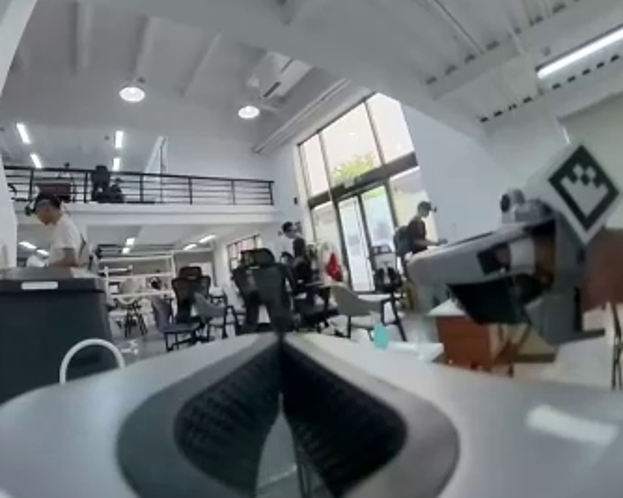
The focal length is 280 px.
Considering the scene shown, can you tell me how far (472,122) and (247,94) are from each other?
192.75 inches

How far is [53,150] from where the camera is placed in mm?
4371

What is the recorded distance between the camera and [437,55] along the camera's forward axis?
7.081 ft

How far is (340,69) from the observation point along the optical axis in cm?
182.8

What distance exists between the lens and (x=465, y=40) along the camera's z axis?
1.945 metres

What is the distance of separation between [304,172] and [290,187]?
1.832 feet

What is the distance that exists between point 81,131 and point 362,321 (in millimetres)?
6621

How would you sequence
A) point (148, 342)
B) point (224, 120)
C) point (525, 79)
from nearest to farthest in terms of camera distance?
point (525, 79), point (148, 342), point (224, 120)

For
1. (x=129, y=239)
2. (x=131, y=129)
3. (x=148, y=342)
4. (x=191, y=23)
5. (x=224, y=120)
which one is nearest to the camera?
(x=191, y=23)

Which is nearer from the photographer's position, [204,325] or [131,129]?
[204,325]

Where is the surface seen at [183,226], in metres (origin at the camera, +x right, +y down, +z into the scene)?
(-2.937, -0.457, 6.066)

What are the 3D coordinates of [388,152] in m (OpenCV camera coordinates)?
(1.614, -1.926, 5.457)

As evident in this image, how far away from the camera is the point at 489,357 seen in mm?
1885

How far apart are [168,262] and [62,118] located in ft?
12.974

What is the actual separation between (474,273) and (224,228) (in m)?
6.948

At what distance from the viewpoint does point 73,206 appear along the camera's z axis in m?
4.359

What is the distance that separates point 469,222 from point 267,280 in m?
3.485

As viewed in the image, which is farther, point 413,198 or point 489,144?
point 413,198

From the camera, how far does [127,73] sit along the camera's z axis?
14.455ft

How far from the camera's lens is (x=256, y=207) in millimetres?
7176

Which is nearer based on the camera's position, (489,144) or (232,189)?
(489,144)

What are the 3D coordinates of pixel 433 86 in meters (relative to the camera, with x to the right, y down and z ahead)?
(1.374, -1.687, 2.637)

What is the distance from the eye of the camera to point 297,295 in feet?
9.416
